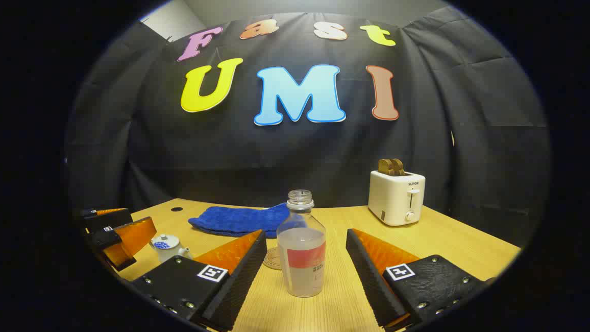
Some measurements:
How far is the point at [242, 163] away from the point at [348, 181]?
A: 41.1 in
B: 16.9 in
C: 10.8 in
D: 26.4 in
B: 16.9 in
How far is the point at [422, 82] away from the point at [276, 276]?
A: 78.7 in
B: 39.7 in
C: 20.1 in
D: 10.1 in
B: 39.7 in
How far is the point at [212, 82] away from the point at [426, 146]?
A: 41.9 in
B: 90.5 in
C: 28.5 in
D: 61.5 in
A: 41.9 in
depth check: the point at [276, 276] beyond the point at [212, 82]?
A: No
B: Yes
A: No
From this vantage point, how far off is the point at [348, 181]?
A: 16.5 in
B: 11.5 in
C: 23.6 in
C: 23.6 in
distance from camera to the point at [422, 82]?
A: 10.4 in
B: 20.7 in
B: 20.7 in
